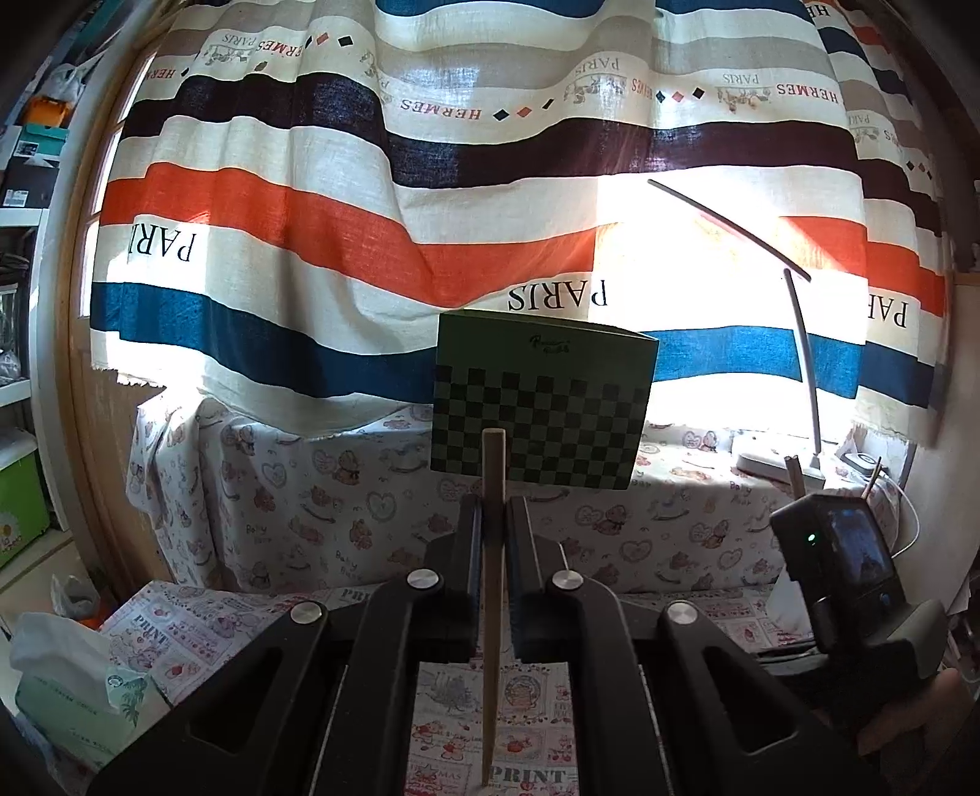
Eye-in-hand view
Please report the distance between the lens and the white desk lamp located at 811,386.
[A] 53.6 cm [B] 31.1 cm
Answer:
B
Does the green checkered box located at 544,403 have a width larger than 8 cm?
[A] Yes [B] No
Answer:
A
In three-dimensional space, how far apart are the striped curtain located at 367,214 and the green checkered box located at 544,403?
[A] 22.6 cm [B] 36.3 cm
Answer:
A
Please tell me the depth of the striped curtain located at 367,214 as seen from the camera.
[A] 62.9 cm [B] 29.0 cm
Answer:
B
